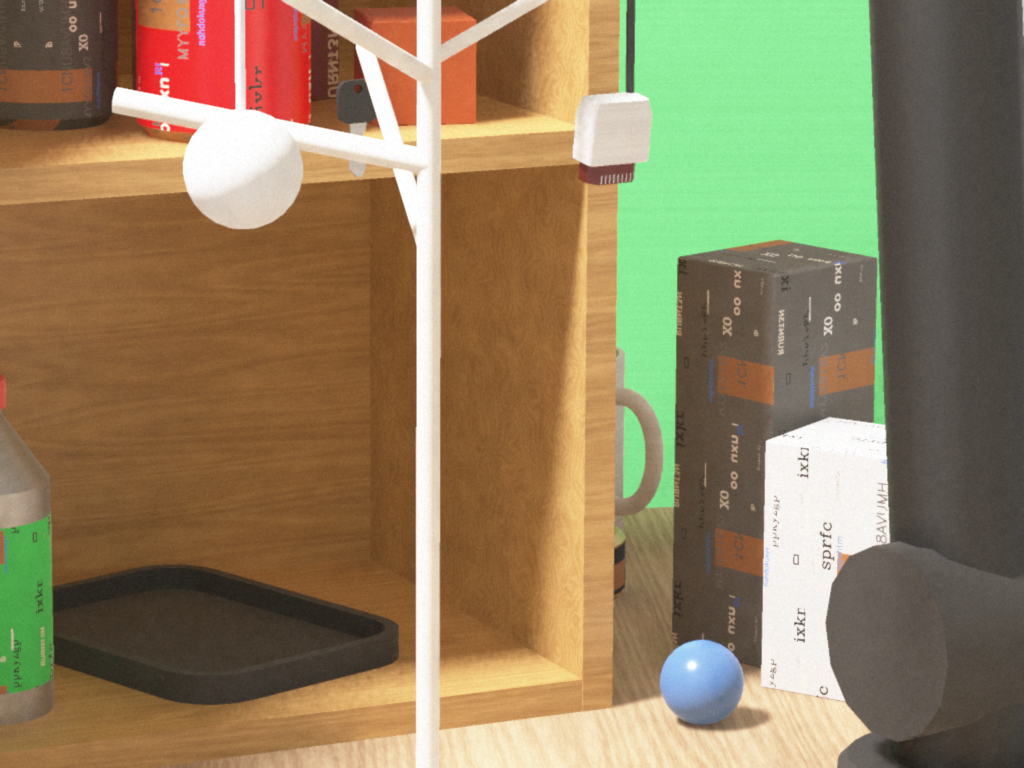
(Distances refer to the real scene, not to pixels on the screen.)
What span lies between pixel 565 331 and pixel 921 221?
0.902 feet

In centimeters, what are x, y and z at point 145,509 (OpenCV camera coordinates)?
(-18.8, 6.5, 224.7)

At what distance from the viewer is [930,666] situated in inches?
72.57

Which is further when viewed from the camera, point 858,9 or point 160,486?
point 858,9

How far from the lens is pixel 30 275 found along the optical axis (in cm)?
219.5

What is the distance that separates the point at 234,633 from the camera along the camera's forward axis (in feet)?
7.059

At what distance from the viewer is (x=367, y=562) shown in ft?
7.551

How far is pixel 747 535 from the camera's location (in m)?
2.158

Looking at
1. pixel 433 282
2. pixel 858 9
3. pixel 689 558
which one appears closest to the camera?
pixel 433 282

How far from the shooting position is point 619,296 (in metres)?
2.635

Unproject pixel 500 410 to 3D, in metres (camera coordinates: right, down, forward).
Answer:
(-0.006, 0.013, 2.144)

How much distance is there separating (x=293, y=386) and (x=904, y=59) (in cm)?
53.4

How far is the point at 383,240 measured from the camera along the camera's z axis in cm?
225.7

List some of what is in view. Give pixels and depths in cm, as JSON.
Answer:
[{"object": "ball", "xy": [702, 682], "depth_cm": 204.8}, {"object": "tray", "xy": [211, 635], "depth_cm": 214.8}]

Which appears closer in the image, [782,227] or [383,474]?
[383,474]

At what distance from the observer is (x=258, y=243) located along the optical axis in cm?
224.6

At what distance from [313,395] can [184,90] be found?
1.109 feet

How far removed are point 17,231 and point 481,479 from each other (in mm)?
264
